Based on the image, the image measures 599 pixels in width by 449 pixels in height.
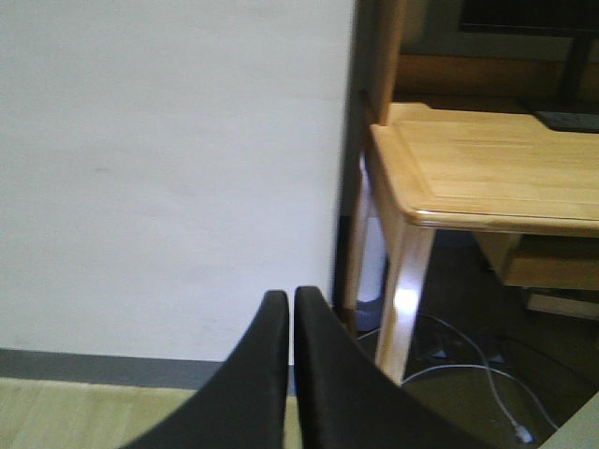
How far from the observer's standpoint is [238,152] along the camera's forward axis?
84.9 centimetres

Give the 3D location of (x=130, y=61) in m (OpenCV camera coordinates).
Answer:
(-0.262, -0.239, 0.771)

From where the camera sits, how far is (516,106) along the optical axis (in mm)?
944

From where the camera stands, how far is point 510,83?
0.993m

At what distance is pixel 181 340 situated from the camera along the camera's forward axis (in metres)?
1.083

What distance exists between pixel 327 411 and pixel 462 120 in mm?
877

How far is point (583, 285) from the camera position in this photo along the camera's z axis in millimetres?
608

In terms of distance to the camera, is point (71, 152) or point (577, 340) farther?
point (577, 340)

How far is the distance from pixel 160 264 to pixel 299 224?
308 millimetres

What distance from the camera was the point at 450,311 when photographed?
4.866ft

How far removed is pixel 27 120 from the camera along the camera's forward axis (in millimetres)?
826

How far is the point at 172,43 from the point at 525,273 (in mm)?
626

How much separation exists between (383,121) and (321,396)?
2.591 feet

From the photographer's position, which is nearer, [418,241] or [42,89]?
[418,241]

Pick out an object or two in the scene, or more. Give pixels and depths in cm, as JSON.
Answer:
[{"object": "white wall", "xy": [169, 168], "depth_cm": 86.8}]

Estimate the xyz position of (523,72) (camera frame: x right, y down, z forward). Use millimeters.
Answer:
(492, -280, 982)

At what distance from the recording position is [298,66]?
76.9 centimetres

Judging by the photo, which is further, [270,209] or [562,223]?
[270,209]
